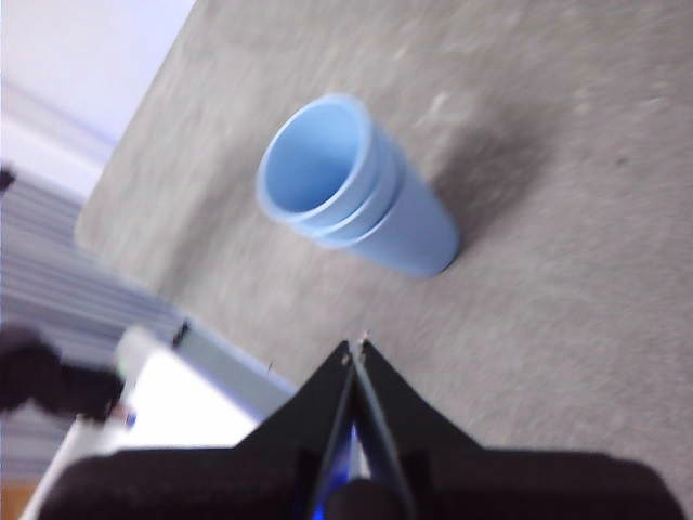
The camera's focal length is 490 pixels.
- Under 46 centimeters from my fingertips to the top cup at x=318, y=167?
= Yes
